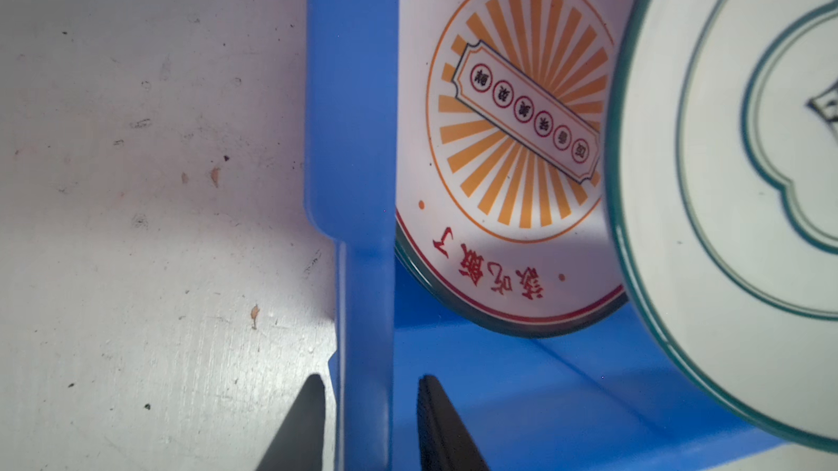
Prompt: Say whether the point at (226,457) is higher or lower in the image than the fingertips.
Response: Lower.

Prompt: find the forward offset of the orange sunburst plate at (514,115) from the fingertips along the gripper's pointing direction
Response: Approx. 11.2 centimetres.

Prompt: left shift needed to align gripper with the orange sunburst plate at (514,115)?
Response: No.

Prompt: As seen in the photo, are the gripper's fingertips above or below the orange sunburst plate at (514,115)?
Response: Below.

